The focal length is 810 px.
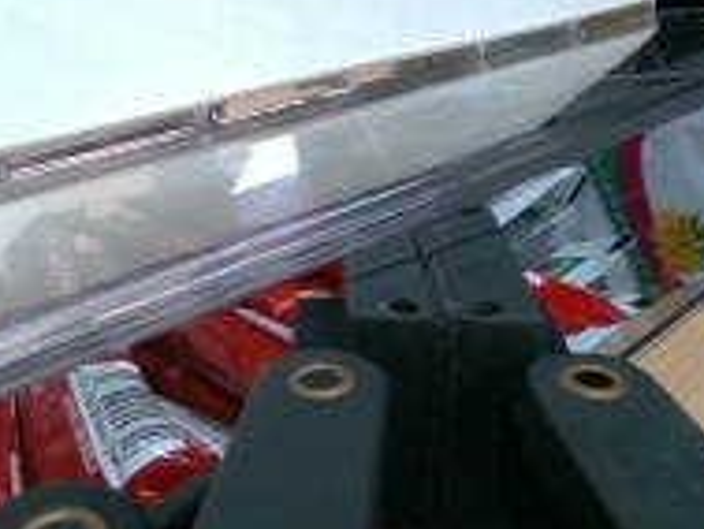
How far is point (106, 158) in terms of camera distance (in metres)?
0.156

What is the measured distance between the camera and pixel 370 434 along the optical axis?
0.228 feet

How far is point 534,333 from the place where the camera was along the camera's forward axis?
89mm

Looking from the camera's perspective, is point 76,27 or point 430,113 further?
point 430,113

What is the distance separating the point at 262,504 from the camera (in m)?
0.061

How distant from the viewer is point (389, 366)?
90 mm

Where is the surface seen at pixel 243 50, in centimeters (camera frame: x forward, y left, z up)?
(18.3, 2.4, 4.8)

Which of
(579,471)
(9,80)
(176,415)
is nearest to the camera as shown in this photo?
(579,471)

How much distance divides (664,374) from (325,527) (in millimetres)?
503

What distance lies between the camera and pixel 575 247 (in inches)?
9.50

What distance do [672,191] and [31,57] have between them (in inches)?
6.94

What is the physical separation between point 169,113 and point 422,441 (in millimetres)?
98

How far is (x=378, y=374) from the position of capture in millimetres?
79

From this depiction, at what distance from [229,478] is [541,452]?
0.029m

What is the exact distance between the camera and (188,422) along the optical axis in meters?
0.131

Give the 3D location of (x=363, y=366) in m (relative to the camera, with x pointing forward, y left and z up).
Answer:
(0.080, -0.001, -0.010)

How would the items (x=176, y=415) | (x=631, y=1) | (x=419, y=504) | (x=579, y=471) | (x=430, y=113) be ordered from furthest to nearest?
(x=631, y=1), (x=430, y=113), (x=176, y=415), (x=419, y=504), (x=579, y=471)

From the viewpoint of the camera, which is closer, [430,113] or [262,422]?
[262,422]

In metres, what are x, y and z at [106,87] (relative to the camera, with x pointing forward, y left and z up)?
(0.161, 0.049, 0.035)

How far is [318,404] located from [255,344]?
70 mm

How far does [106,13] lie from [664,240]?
0.167 meters

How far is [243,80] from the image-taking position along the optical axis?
0.174 metres

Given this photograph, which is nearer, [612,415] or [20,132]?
[612,415]
